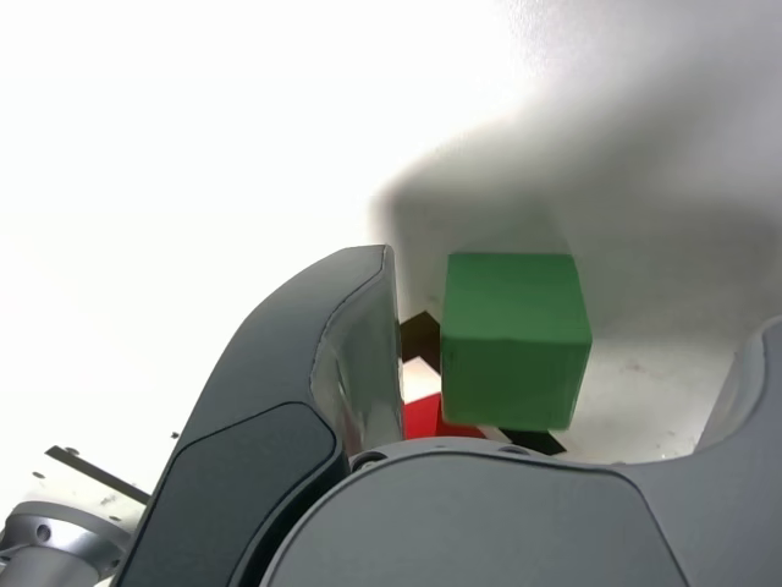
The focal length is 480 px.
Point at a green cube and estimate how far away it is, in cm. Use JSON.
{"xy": [517, 336], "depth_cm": 12.7}
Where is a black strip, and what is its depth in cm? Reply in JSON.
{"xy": [61, 455], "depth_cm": 31.0}
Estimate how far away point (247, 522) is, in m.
0.06
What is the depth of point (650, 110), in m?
0.12
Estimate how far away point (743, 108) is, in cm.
11.8
